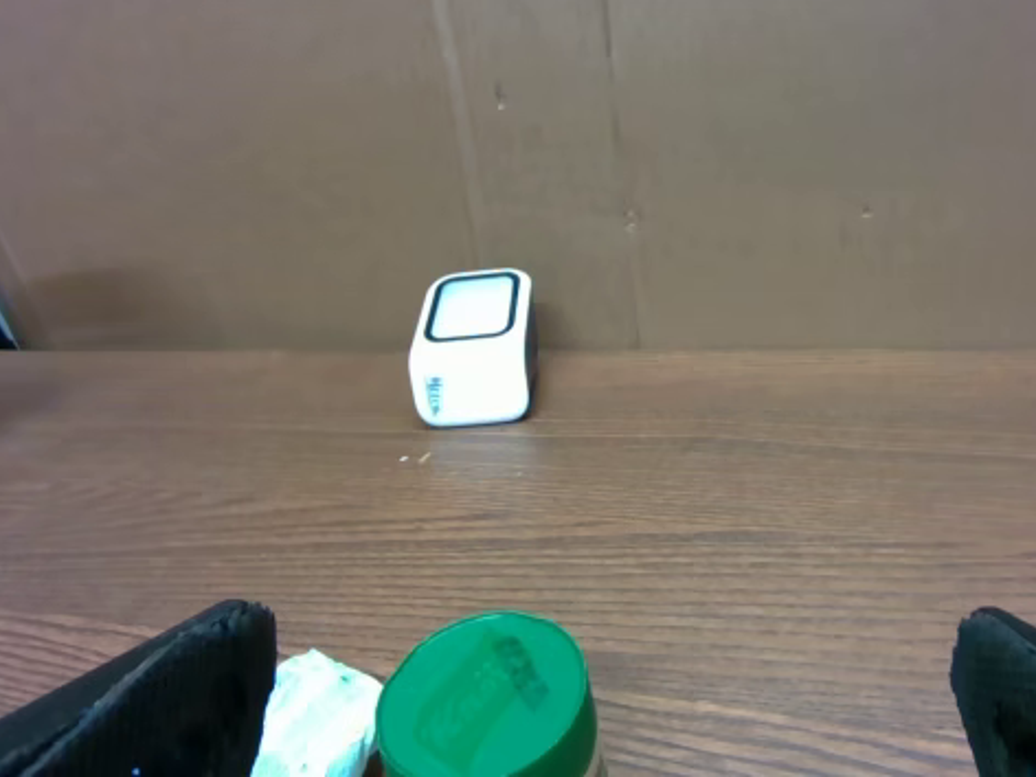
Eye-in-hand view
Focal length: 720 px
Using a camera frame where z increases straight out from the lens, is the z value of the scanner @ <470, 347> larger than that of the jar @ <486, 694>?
Yes

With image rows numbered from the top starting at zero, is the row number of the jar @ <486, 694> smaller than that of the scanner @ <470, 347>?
No

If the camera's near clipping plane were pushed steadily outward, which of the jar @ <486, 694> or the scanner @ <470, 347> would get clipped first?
The jar

